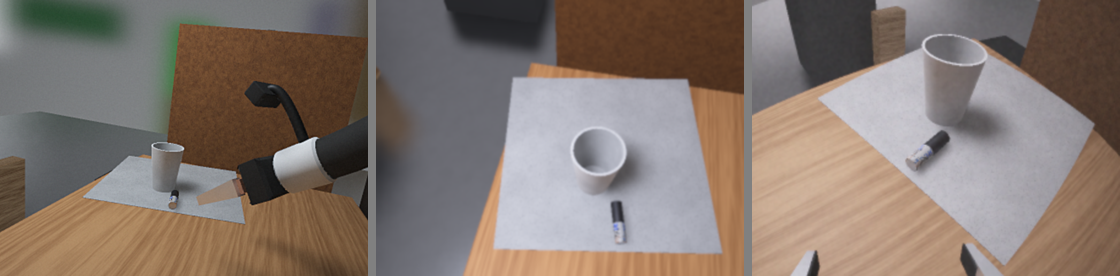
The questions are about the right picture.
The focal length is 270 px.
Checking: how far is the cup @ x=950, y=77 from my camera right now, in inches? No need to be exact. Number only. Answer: 12
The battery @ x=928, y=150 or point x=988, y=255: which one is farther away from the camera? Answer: battery @ x=928, y=150
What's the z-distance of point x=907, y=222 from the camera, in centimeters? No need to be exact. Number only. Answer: 27
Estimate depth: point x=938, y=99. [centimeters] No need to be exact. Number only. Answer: 33
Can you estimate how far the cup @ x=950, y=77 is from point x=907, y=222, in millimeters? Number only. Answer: 167
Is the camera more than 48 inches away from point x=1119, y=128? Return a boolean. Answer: false
